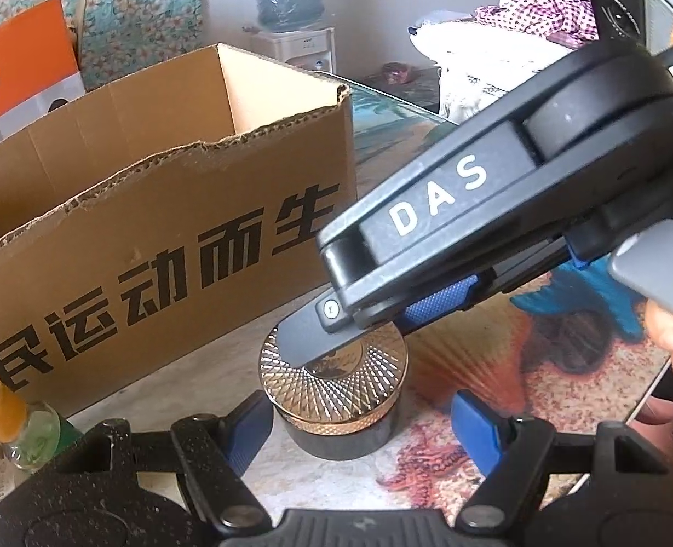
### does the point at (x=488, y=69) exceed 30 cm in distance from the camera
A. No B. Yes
B

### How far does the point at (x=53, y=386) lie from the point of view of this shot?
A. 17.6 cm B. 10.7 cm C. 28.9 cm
A

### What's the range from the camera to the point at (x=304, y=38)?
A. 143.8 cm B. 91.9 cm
A

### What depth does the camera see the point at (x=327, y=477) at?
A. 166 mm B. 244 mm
A

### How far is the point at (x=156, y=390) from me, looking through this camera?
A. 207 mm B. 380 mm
A

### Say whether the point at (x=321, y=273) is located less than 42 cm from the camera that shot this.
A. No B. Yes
B

